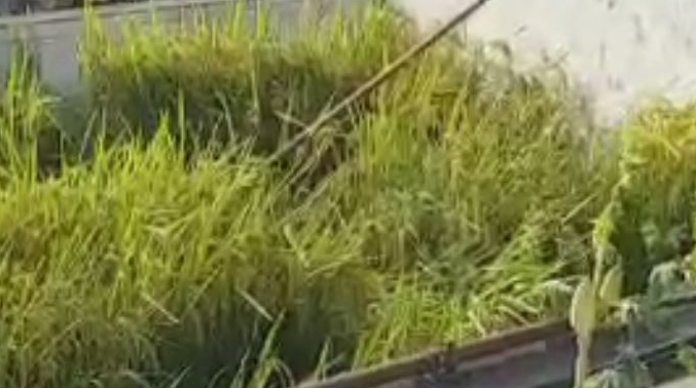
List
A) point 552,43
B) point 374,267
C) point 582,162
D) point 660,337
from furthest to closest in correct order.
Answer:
1. point 552,43
2. point 582,162
3. point 374,267
4. point 660,337

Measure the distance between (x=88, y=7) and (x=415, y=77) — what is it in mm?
1447

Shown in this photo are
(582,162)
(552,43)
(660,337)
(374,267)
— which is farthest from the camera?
(552,43)

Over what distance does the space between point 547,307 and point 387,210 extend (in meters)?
0.63

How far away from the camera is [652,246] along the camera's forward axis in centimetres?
347

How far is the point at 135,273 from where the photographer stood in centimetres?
335

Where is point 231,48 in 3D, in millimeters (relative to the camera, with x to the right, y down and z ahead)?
(-440, -550, 5229)

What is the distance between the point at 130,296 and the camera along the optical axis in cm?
327

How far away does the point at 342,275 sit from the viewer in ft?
11.8

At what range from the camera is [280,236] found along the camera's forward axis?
12.0 ft

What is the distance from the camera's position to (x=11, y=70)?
537 centimetres

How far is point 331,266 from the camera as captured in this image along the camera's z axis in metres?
3.58

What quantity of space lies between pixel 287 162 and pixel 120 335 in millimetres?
1577

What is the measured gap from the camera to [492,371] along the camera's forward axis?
3.21 m

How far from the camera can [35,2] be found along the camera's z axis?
18.8 m

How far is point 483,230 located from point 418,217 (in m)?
0.20

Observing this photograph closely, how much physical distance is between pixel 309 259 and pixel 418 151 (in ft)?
3.23

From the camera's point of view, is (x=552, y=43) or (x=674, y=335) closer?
(x=674, y=335)

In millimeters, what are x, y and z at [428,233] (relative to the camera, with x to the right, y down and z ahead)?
(228, 113, 4005)

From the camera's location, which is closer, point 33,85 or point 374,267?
point 374,267

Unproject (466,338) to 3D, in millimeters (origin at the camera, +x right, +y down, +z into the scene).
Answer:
(289, 355, 3452)

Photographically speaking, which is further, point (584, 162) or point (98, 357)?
point (584, 162)

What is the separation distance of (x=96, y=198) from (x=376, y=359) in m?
0.88
